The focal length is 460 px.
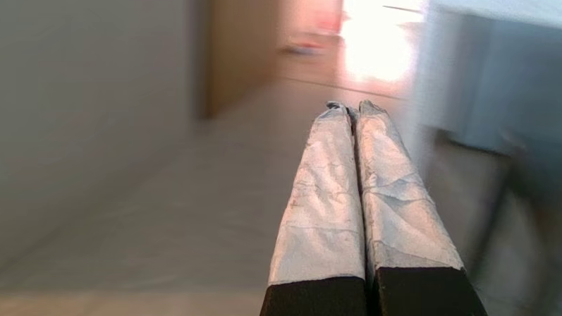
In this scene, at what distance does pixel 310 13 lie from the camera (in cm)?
445.6

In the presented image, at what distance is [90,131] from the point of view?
5.070ft

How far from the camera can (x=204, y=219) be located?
160.9 centimetres

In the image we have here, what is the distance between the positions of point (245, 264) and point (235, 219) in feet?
0.796

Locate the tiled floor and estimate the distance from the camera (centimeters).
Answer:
[139,225], 155.8 centimeters

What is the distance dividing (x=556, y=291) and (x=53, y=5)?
1375 millimetres

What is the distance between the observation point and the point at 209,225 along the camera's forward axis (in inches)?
62.02

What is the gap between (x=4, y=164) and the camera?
1276 mm

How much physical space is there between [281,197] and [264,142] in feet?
1.689

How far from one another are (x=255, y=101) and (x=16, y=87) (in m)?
1.611

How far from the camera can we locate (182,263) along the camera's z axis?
1384mm

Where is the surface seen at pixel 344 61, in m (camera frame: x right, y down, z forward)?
(0.526, -0.789, 3.743)

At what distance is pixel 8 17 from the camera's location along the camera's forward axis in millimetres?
1198

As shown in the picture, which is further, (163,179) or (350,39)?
(350,39)

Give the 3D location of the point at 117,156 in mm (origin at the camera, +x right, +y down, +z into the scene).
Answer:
(-580, -7, 1687)

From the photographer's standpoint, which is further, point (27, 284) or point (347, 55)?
point (347, 55)

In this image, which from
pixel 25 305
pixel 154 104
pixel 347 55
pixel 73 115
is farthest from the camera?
pixel 347 55

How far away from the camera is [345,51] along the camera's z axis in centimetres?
405.6
